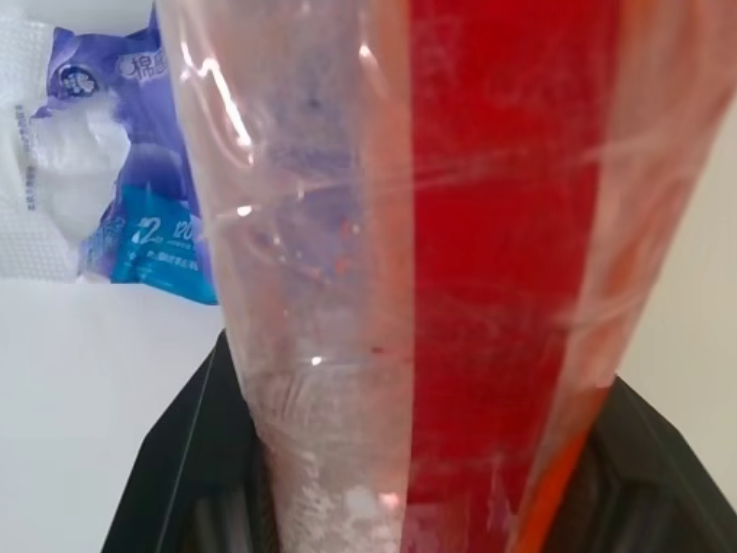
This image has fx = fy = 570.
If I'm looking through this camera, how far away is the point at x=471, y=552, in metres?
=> 0.067 m
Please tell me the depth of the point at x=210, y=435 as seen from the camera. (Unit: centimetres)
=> 6.5 cm
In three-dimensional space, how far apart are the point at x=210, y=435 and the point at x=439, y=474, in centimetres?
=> 2.6 cm
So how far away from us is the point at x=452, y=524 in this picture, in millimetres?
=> 64 mm
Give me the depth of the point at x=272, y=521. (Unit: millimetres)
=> 67 mm
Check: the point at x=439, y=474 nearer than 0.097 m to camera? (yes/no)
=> yes
